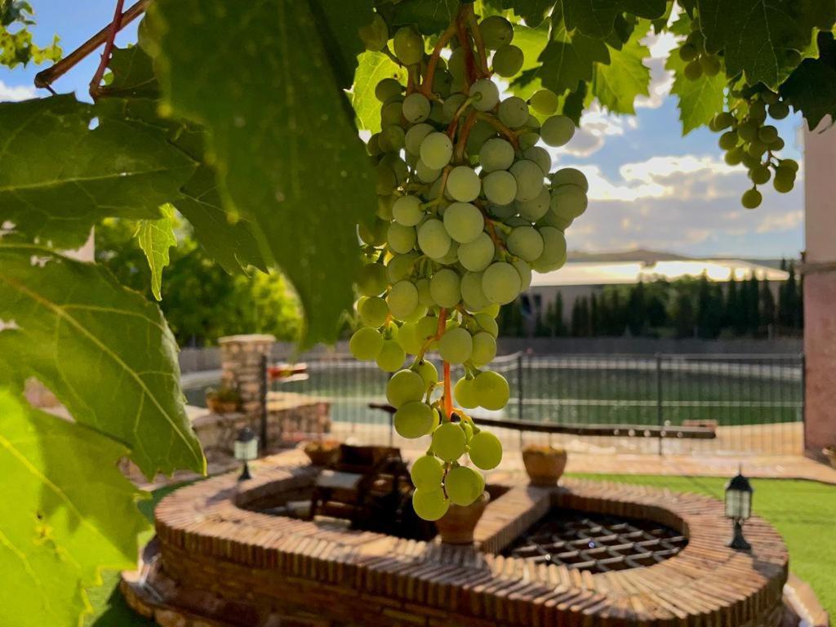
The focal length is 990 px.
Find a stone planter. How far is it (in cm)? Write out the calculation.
Pixel: (461, 521)
Opposite edges: (442, 540), (490, 495)
Apparent size = sqrt((490 - 442)^2 + (540 - 495)^2) = 66 px
Physical size ≈ 28.4 cm
Distance = focal length * physical size / apparent size = 990 * 28.4 / 66 = 426.0 cm
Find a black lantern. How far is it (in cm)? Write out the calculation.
Pixel: (738, 509)
Opposite edges: (738, 472), (739, 550)
Apparent size = sqrt((739 - 738)^2 + (550 - 472)^2) = 78 px
Physical size ≈ 34.3 cm
Distance = focal length * physical size / apparent size = 990 * 34.3 / 78 = 435.3 cm
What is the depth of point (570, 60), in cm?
284.3
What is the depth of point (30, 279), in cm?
255.0
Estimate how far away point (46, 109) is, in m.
2.55
